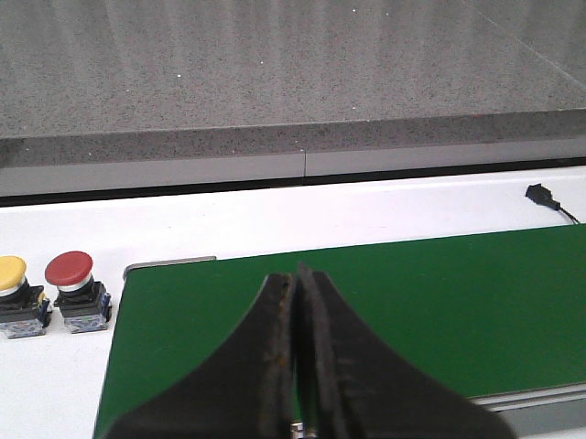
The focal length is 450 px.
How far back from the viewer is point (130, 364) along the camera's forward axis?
1.057 ft

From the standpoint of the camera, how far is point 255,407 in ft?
0.20

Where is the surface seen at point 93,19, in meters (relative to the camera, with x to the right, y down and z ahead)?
(-0.364, -0.327, 0.824)

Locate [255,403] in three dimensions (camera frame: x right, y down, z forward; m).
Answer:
(-0.005, 0.028, 0.061)

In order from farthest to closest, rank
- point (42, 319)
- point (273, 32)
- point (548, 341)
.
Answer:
point (273, 32), point (42, 319), point (548, 341)

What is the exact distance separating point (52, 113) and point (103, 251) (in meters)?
0.19

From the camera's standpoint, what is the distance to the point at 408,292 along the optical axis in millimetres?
370

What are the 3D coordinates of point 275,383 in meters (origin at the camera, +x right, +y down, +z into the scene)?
(-0.003, 0.028, 0.069)

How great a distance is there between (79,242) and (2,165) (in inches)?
5.32

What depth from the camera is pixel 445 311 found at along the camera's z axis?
0.35 m

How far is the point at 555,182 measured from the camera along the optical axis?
59.9 cm

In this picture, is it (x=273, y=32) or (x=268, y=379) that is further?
(x=273, y=32)

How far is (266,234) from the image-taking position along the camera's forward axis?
20.63 inches

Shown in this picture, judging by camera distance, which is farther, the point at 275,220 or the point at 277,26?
the point at 277,26

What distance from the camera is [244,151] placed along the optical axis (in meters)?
0.55

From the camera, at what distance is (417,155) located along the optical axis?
595mm

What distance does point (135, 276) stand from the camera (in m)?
0.39

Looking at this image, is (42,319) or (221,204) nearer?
(42,319)

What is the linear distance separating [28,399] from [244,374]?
1.295ft

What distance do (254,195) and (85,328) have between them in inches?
9.78

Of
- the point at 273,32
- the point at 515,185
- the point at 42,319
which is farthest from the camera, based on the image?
the point at 273,32

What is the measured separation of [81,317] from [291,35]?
55.6cm

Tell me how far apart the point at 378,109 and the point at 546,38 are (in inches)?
15.43
